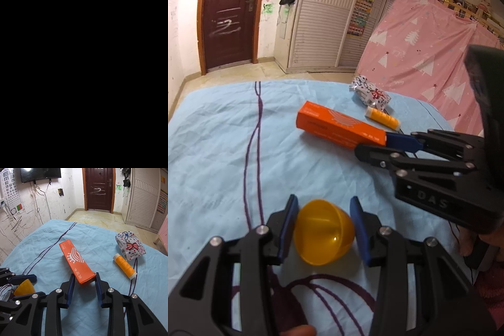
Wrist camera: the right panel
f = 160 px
Determine whether the pink patterned cloth located at [424, 59] is positioned at a distance of less than 200 cm from the camera. Reply YES or NO.
=> YES
Determine whether the spot at [408, 95] is positioned at a distance of less than 200 cm from the camera. Reply YES or NO.
=> YES
Determine whether the spot at [412, 190] is positioned at a distance of less than 12 cm from the camera. Reply YES or NO.
=> YES
